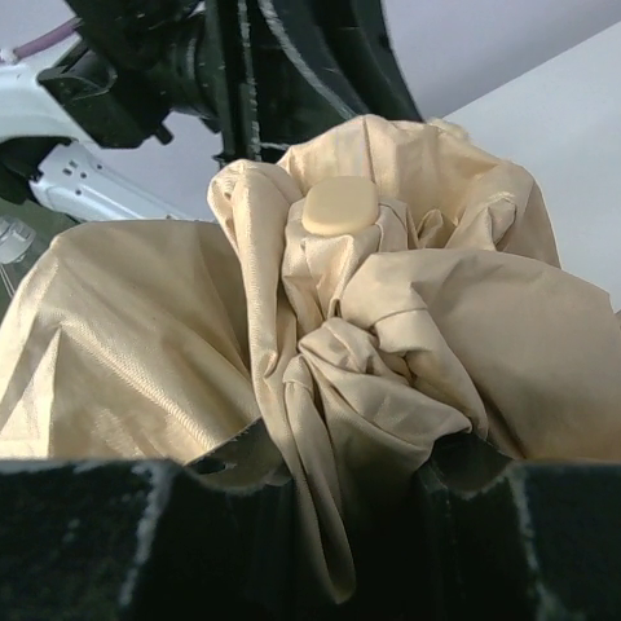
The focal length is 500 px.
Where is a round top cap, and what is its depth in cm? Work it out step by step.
Pixel: (340, 206)
Edges: (304, 206), (378, 206)
Apparent size = 378 - 304 = 74 px
Physical size ≈ 1.7 cm
Depth = focal length × physical size / apparent size = 500 × 1.7 / 74 = 11.5 cm
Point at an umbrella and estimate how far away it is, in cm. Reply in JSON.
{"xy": [399, 298], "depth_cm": 9.9}
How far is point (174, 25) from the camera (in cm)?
25.6
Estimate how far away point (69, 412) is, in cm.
12.3
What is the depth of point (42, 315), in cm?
12.5
